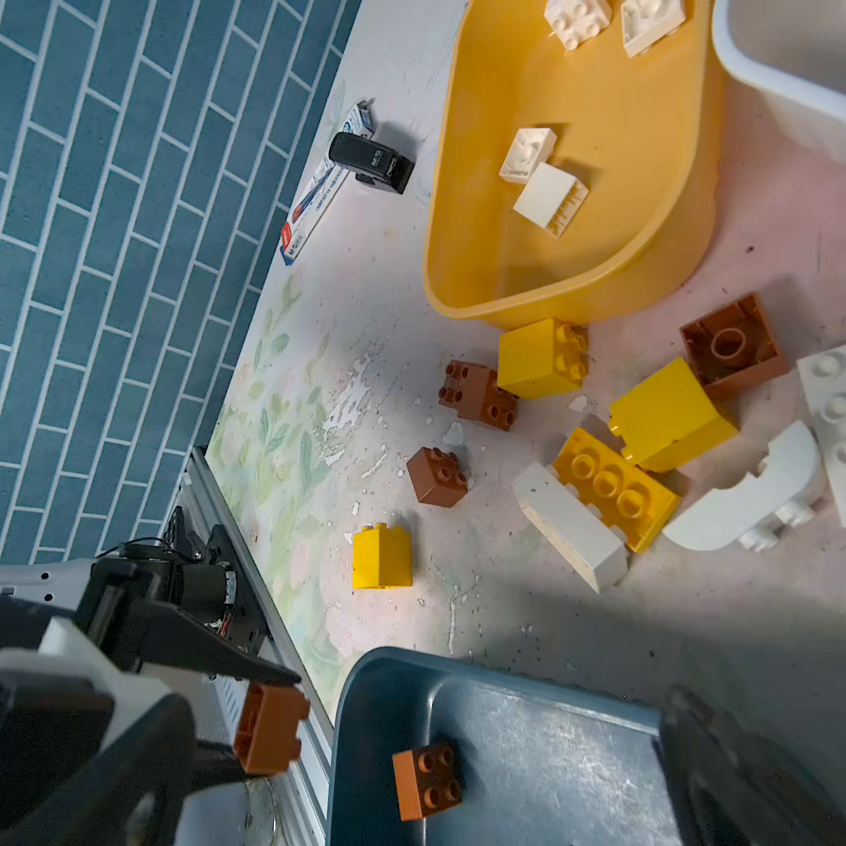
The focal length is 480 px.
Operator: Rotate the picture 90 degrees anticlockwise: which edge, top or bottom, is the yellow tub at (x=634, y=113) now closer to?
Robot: top
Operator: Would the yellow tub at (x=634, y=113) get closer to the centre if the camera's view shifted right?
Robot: yes
